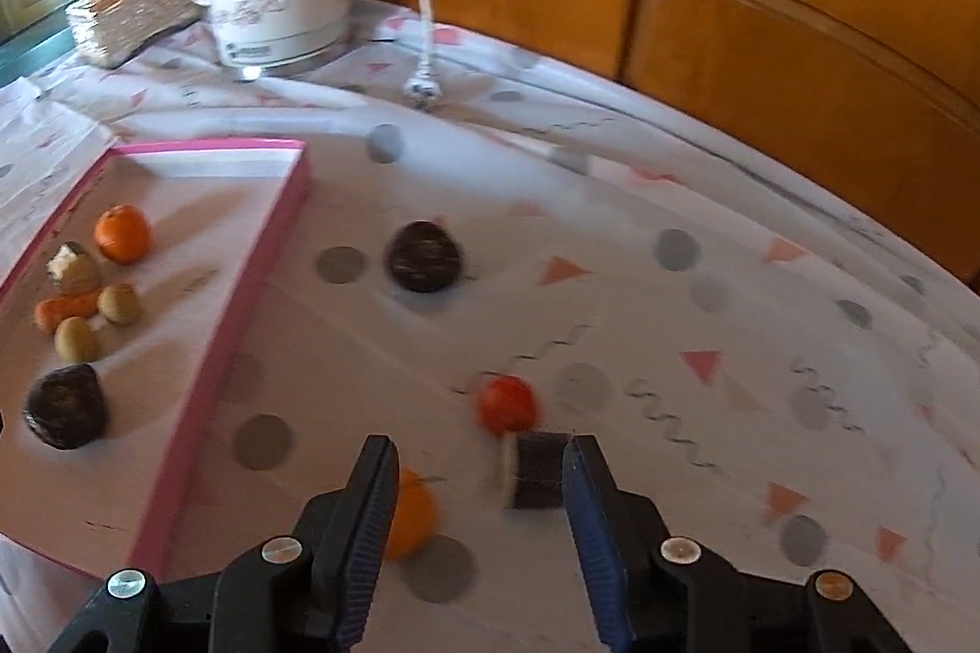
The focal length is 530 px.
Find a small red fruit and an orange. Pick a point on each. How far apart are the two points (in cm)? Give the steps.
Small red fruit: pixel (507, 402), depth ≈ 24.6 cm
Orange: pixel (409, 520), depth ≈ 19.9 cm
Offset across the image ≈ 5.8 cm
Depth offset = 24.6 − 19.9 = 4.7 cm
Distance = √(offset across the image² + depth offset²) = √(5.8² + 4.7²) = 7.5 cm
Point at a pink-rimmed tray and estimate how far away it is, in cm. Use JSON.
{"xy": [283, 223], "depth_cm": 31.8}
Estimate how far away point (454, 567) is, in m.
0.213
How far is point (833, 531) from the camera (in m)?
0.227
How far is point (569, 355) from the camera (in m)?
0.292
